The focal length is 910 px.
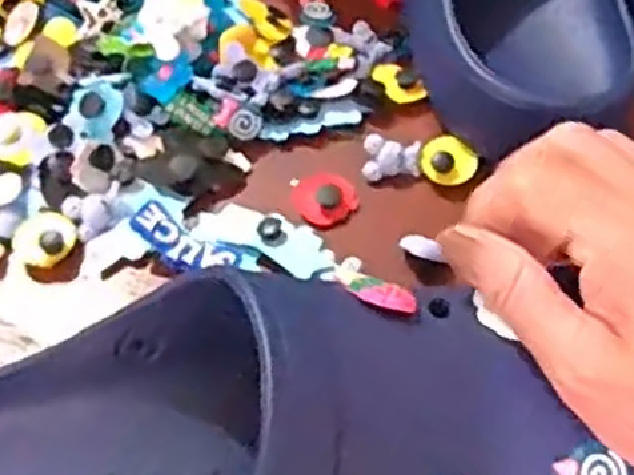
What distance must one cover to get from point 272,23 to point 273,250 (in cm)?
13.3

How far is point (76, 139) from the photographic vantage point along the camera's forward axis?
0.39 meters

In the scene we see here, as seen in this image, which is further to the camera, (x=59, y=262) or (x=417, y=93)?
(x=417, y=93)

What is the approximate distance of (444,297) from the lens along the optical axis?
0.964ft

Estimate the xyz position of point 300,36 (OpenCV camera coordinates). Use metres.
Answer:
(-0.008, -0.101, 0.445)

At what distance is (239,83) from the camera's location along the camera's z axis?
409 mm

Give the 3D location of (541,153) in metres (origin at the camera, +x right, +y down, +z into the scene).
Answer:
(0.072, -0.027, 0.286)

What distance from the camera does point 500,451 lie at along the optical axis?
264mm

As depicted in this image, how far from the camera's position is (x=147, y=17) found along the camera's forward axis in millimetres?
403

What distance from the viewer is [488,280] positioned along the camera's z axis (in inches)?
10.82

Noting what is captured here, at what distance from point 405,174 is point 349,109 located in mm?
44

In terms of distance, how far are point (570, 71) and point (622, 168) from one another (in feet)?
0.40

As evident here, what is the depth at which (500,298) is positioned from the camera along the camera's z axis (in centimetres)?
27.3

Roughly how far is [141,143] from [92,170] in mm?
26

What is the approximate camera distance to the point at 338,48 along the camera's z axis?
16.86 inches

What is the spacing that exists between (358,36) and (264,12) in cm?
5.0

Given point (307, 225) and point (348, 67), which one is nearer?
point (307, 225)

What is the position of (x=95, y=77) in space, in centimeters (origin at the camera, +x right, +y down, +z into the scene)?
(-9.8, -7.1, 40.1)

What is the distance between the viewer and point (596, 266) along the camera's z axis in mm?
254

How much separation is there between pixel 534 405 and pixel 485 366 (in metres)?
0.02
